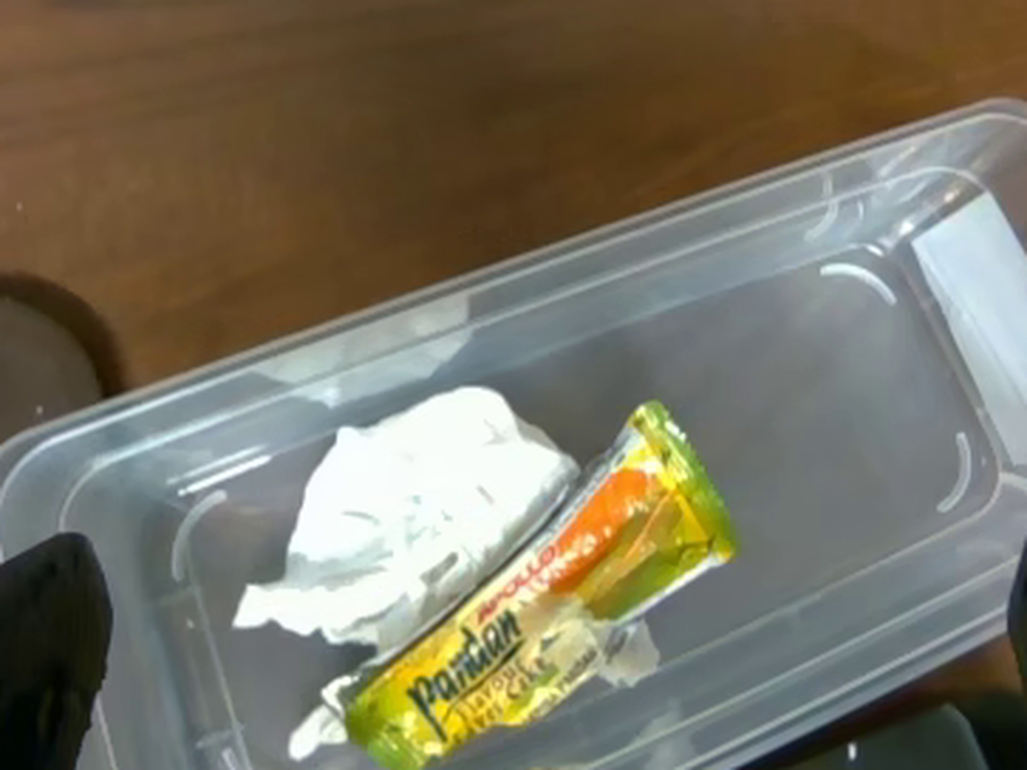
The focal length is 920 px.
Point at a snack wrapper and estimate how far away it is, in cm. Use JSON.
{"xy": [635, 539], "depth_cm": 28.1}
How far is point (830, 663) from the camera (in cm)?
31.0
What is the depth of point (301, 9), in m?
0.373
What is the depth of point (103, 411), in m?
0.222
